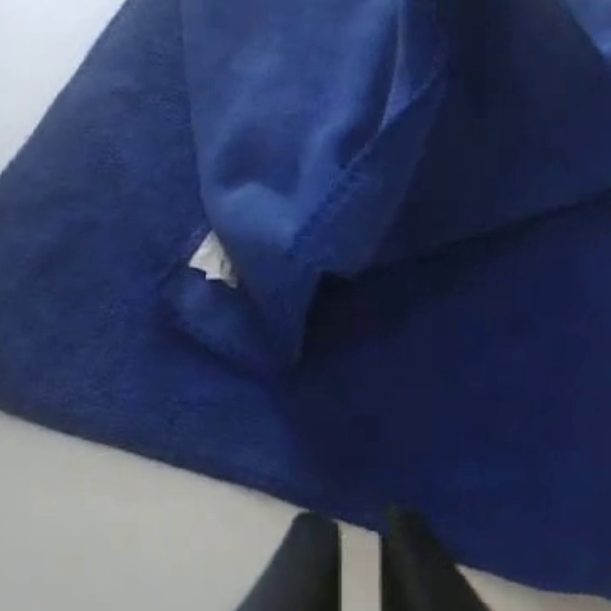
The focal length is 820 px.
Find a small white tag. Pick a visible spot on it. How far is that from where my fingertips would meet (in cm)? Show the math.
Where the fingertips would meet: pixel (359, 570), depth ≈ 12.0 cm
Small white tag: pixel (211, 260), depth ≈ 32.1 cm
Forward = object depth - fingertip depth = 32.1 - 12.0 = 20.1 cm
Right of the fingertips ≈ -5.5 cm
Down from the fingertips ≈ -6.7 cm
Distance = sqrt(forward^2 + right^2 + down^2) = sqrt(20.1^2 + (-5.5)^2 + (-6.7)^2) = 21.9 cm
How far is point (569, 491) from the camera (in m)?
0.299
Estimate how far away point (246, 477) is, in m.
0.286
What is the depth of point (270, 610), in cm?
9.6
